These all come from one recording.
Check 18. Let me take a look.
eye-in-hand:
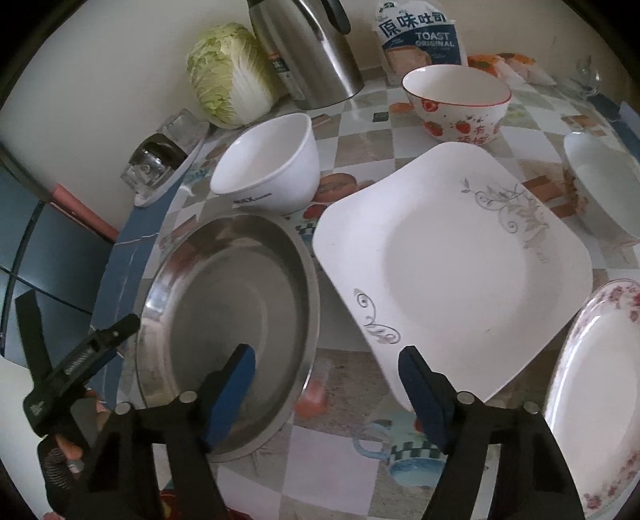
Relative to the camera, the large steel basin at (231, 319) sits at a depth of 8.6 inches.
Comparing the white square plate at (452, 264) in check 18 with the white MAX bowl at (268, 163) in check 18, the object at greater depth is the white MAX bowl.
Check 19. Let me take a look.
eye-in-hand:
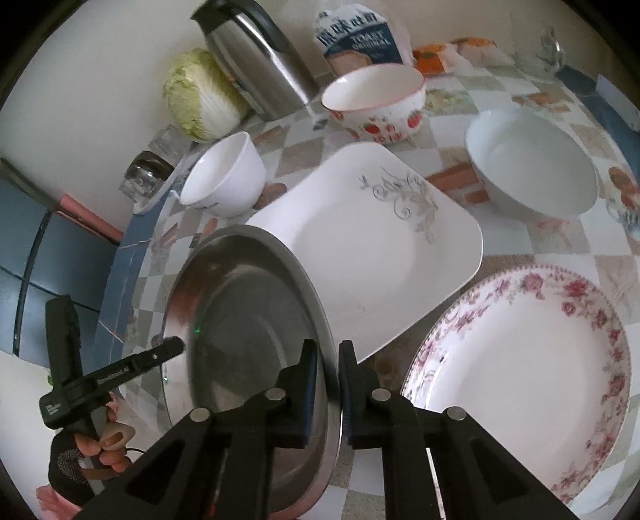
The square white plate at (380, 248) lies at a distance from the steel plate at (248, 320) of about 4.6 inches.
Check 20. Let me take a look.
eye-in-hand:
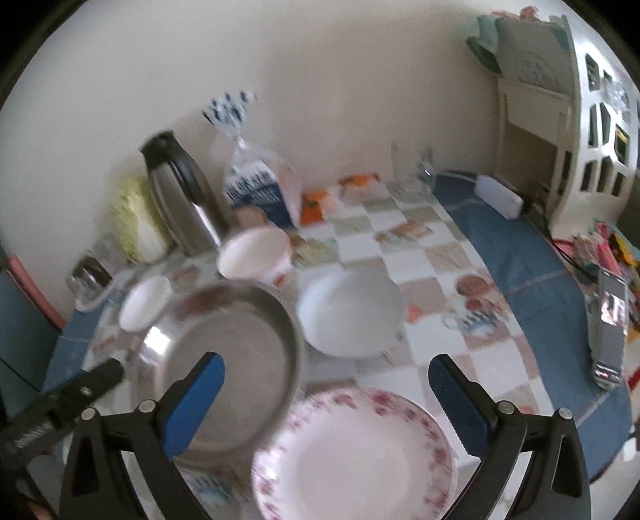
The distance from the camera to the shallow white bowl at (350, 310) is 11.4 inches.
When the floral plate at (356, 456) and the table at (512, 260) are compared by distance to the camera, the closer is the floral plate.
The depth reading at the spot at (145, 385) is 9.0 inches.
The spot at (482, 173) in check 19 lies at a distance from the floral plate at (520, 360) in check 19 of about 4.8 inches.
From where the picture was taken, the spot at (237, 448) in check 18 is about 5.2 inches away.
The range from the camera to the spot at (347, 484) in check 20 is 6.7 inches.
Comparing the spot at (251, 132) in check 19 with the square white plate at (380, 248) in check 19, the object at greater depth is the spot at (251, 132) in check 19.
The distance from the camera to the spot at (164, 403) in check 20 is 2.6 inches.
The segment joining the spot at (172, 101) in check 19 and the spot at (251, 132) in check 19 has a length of 7.1 inches.
